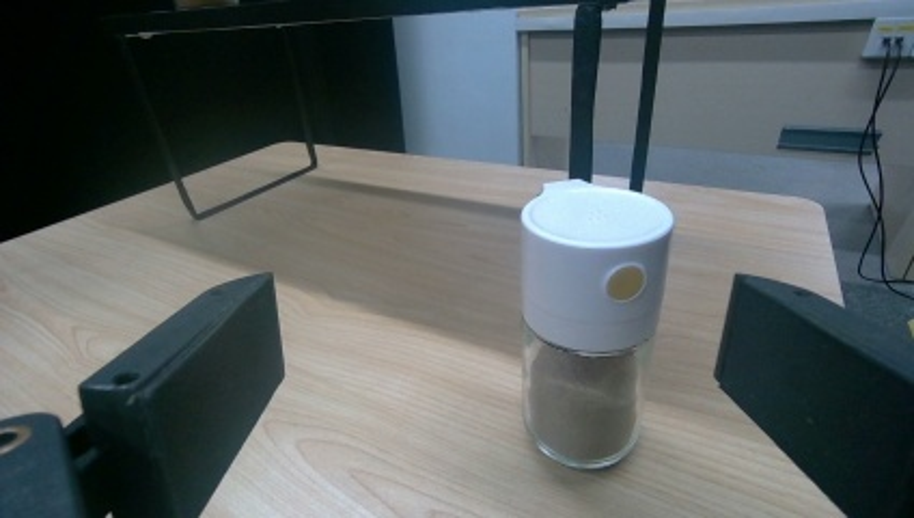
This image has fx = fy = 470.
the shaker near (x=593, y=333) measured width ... 0.065 m
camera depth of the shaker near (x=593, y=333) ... 0.225 m
